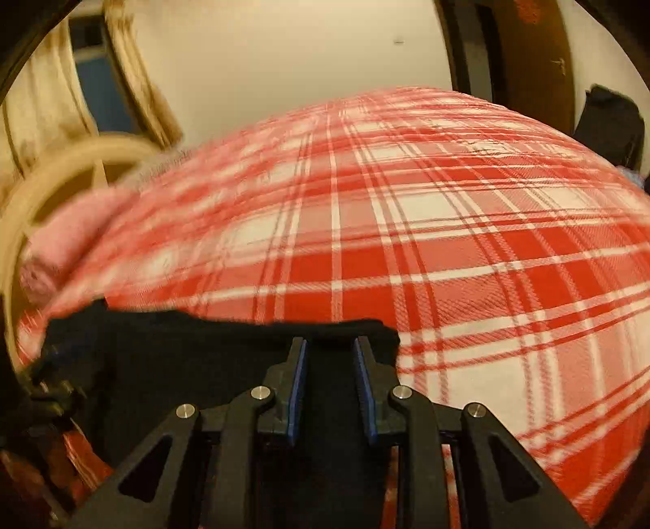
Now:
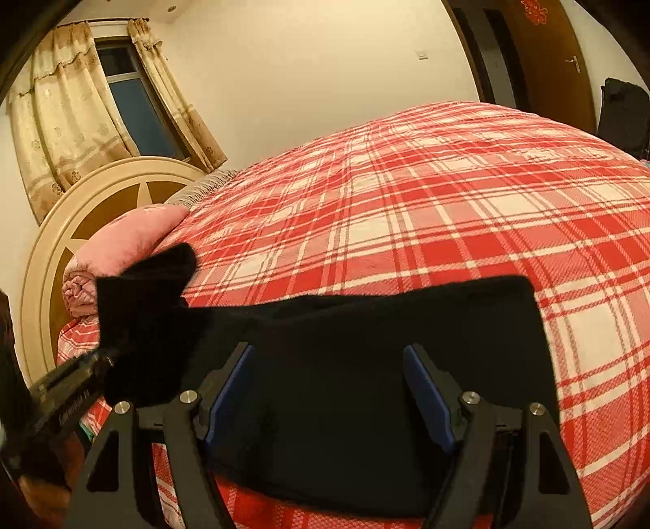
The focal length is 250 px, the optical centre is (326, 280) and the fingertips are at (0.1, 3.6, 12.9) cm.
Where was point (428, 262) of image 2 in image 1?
[291, 278]
